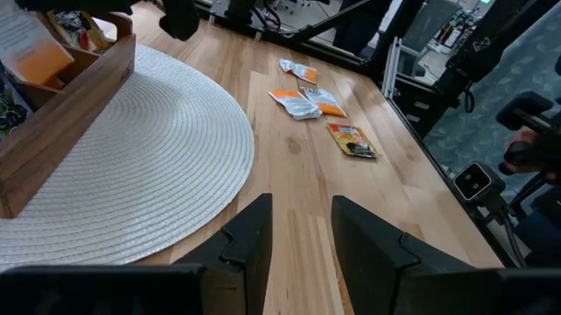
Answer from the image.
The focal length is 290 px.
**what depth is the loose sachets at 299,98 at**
19.0 in

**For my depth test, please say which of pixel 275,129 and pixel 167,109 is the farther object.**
Pixel 275,129

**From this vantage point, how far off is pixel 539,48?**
82.3 in

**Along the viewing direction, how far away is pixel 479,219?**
15.0 in

